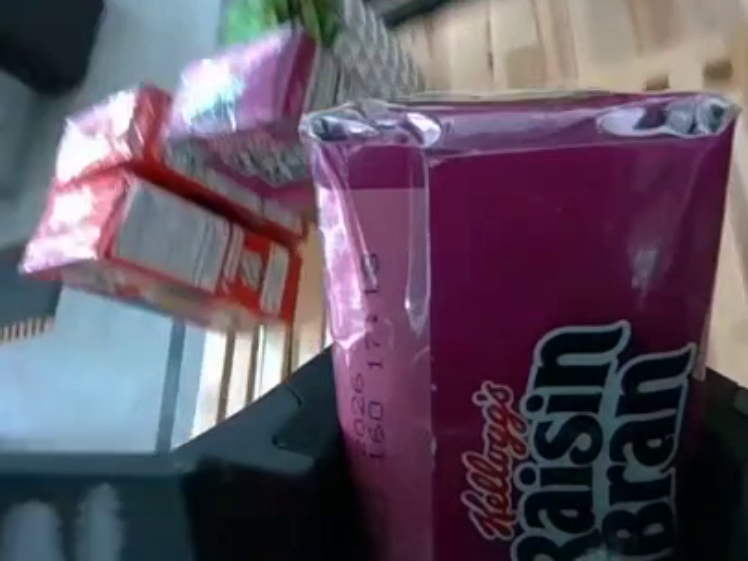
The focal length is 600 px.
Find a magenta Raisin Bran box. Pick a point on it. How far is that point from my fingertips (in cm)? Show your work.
Where the fingertips would meet: at (499, 337), depth ~ 11.0 cm
Magenta Raisin Bran box: at (551, 266), depth ~ 5.6 cm
Forward = object depth - fingertip depth = 5.6 - 11.0 = -5.4 cm
Right of the fingertips ~ 0.0 cm
Down from the fingertips ~ -1.6 cm
Straight-line distance = sqrt(forward**2 + right**2 + down**2) = sqrt((-5.4)**2 + 0.0**2 + (-1.6)**2) = 5.6 cm
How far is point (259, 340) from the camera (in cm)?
35.9
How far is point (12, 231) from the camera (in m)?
2.823
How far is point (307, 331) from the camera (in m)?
0.340
